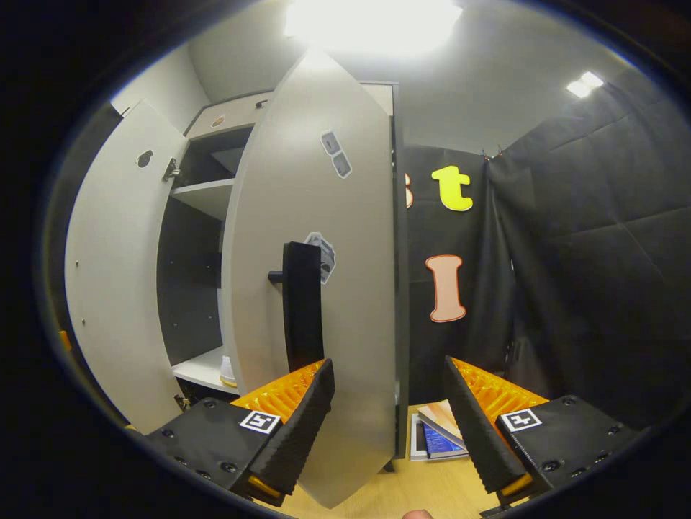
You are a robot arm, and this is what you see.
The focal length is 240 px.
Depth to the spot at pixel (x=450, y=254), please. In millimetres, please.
965
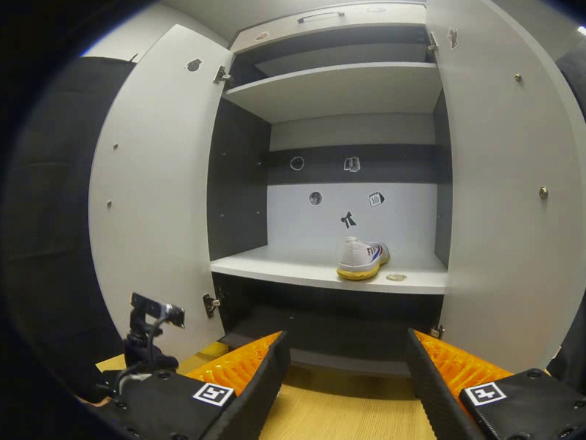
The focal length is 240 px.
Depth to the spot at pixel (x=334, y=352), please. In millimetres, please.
397
